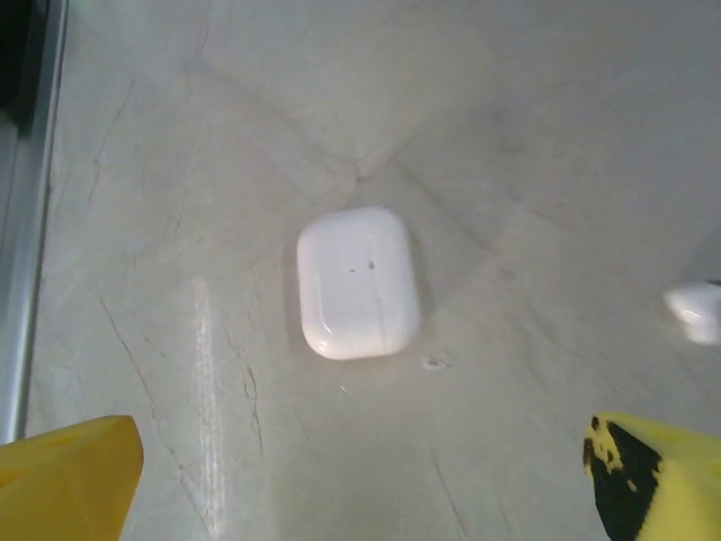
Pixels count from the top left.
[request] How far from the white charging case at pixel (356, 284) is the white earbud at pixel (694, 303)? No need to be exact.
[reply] Approximately 0.12 metres
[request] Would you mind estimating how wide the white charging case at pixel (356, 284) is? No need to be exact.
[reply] Approximately 0.04 metres
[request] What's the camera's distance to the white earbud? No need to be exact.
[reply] Approximately 0.16 metres
